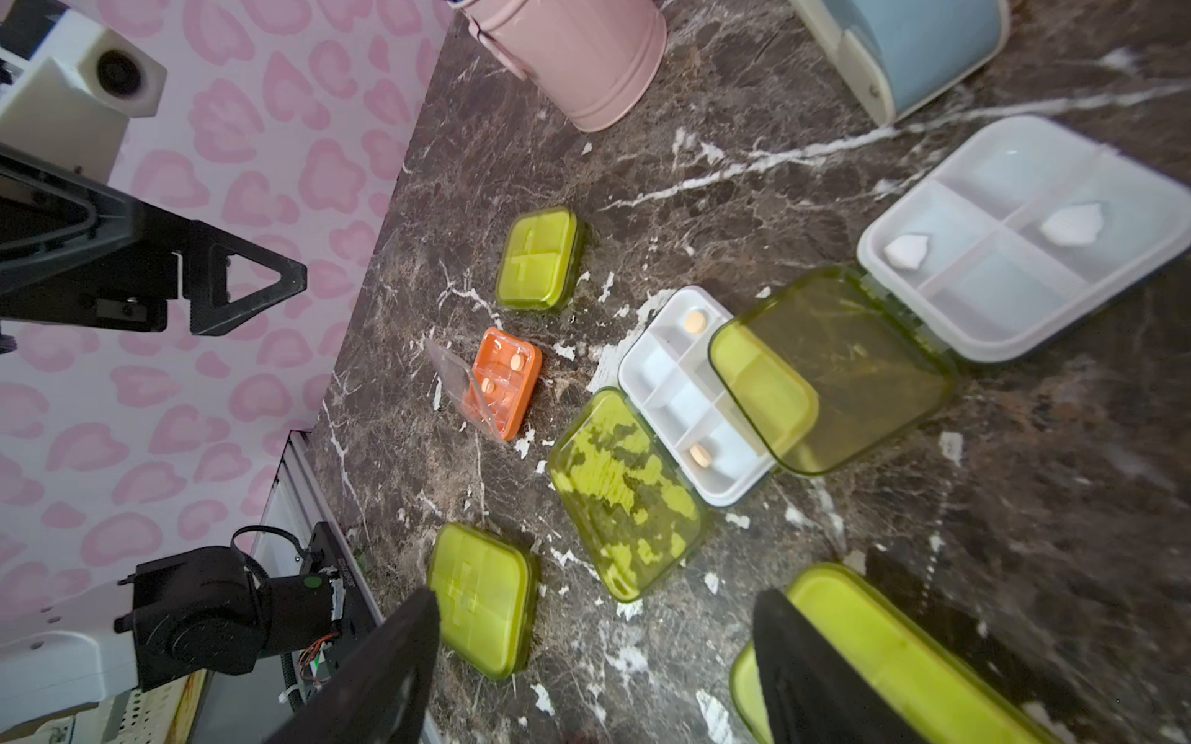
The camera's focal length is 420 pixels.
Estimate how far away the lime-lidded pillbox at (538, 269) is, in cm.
29.0
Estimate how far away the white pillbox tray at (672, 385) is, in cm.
20.1
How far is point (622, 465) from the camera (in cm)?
24.3
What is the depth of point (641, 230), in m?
0.27
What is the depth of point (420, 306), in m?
0.45
